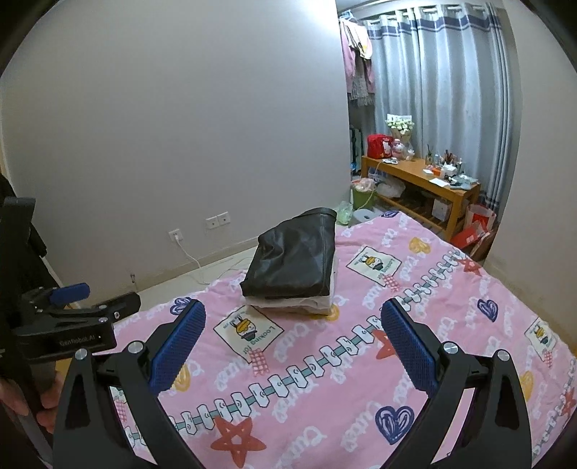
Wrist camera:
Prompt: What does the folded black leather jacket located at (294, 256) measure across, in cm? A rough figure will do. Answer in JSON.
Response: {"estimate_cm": 28}

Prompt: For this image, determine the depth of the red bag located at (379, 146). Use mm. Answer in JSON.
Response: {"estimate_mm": 1822}

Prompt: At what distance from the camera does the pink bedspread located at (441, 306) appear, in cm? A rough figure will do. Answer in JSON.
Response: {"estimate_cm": 62}

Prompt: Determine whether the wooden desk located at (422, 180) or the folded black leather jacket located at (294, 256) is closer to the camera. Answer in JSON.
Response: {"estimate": "folded black leather jacket"}

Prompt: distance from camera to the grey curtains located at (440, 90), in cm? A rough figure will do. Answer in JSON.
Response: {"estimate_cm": 134}

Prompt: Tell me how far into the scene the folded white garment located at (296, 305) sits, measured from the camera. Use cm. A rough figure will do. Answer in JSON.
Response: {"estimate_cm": 68}

